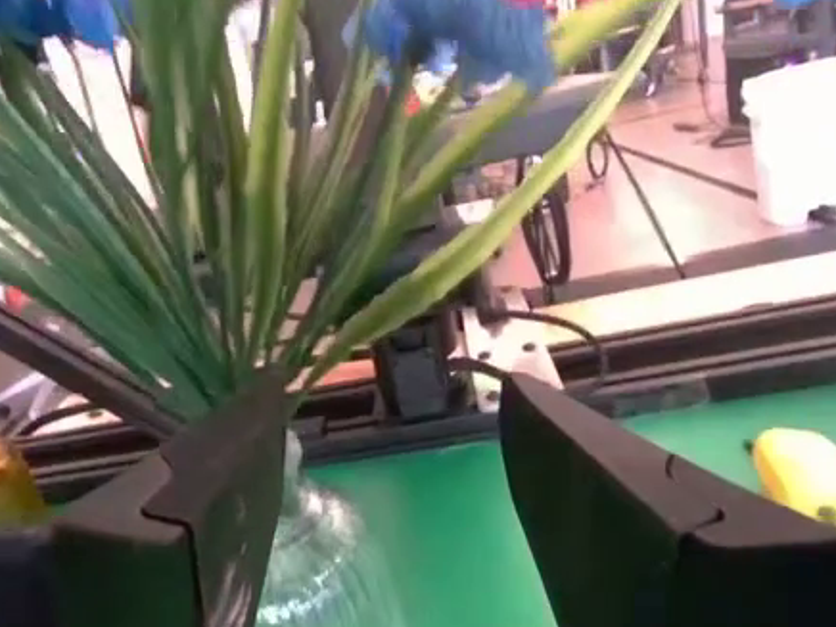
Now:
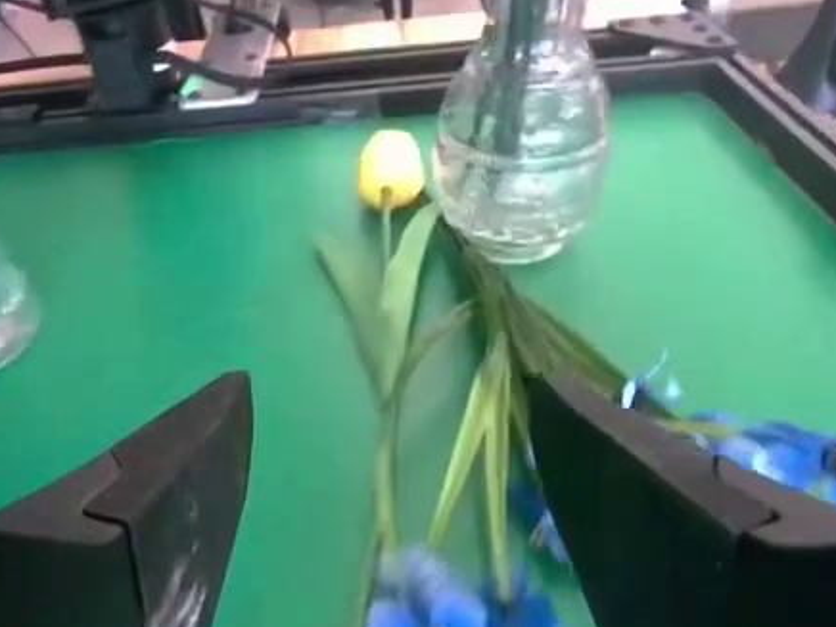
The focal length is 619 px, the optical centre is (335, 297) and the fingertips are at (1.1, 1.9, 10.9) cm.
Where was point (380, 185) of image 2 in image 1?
[817, 504]
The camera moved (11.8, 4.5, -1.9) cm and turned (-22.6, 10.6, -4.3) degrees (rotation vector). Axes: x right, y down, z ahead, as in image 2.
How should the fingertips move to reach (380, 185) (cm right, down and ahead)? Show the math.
Match in image 1: (817, 504)
Lens distortion: small
Without the rotation = (817, 504) rotated by (22.6, -10.6, 4.3) degrees = (629, 270)
Disparity in x = 629 − 380 = 249 px
Pixels from centre = 629 − 335 = 294 px
Depth = (focal length × move right − pixels from centre × move ahead) / disparity = (619 × 11.8 − 294 × (-1.9)) / 249 = (7304.2 − (-558.6)) / 249 = 7862.8 / 249 = 31.6 cm
Right of the camera = (x − centre x) × depth / focal length = (380 − 335) × 31.6 / 619 = 2.3 cm
Down from the camera = (y − centre y) × depth / focal length = (185 − 297) × 31.6 / 619 = -5.7 cm
From the fingertips = (right, down, depth) − fingertips = (2.3, -5.7, 31.6) − (1.1, 1.9, 10.9) = (1.2, -7.6, 20.7) cm
If I closed now, would that point be between the fingertips? no
